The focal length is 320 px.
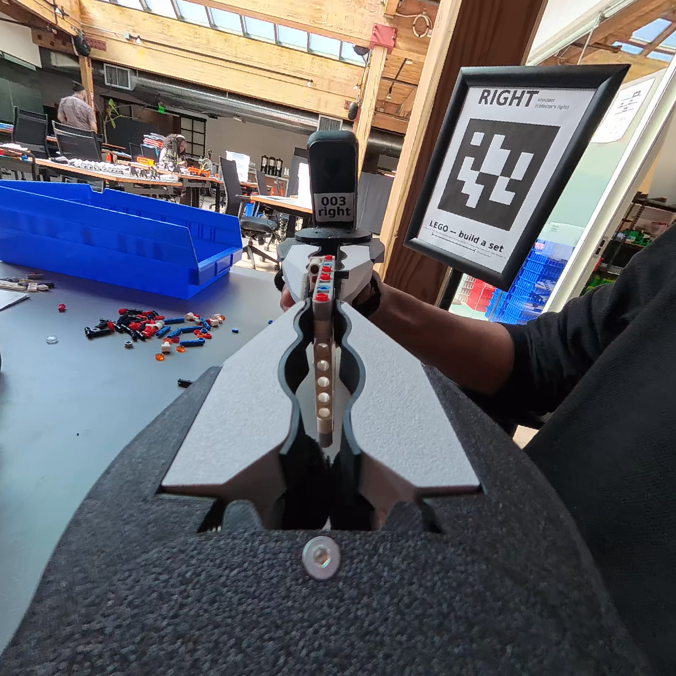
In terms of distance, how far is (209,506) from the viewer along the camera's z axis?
0.195ft

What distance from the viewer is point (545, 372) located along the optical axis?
38.1 cm

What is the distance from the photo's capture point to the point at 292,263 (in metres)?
0.231

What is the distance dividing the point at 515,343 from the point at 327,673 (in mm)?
423

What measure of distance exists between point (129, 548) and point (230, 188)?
11.528 feet

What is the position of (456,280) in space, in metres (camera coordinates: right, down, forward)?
(0.239, -0.117, 0.648)

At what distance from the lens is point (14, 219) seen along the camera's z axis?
0.392 m

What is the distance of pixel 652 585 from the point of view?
0.180 metres

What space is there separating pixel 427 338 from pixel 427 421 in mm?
315

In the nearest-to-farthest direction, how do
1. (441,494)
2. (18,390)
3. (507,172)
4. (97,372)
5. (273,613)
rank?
(273,613), (441,494), (18,390), (97,372), (507,172)

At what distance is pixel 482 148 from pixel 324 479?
2.081ft

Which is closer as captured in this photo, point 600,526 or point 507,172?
point 600,526

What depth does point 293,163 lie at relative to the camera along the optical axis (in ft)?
14.651

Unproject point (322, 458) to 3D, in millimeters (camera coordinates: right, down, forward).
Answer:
(-6, 46, 121)

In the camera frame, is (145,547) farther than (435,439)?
No

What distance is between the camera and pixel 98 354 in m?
0.285

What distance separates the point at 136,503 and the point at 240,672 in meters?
0.035

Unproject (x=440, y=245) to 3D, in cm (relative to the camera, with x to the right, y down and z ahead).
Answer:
(20.4, -18.6, 63.9)

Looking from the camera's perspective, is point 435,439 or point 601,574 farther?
point 601,574

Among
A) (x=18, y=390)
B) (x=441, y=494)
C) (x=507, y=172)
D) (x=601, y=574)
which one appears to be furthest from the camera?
(x=507, y=172)

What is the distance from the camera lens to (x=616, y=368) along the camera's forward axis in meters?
0.257

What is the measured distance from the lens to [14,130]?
3656 millimetres

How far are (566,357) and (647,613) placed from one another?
24.8cm
